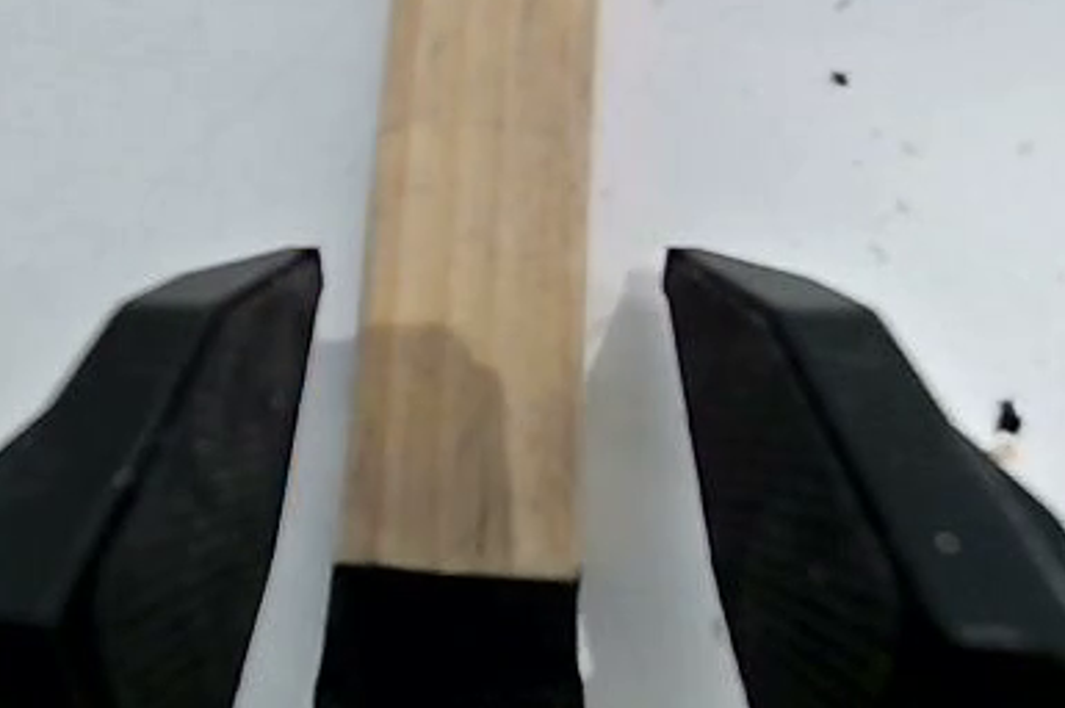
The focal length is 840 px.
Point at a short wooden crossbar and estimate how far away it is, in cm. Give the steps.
Location: (482, 95)
Edge pixels: (367, 249), (585, 257)
Apparent size = √((585 − 367)² + (257 − 249)²) = 218 px
Real size ≈ 2.7 cm
Distance from the camera = focal length × real size ÷ apparent size = 840 × 2.7 ÷ 218 = 10.4 cm
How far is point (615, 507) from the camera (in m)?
0.106
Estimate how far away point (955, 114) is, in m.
0.110
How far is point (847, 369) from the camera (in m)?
0.066
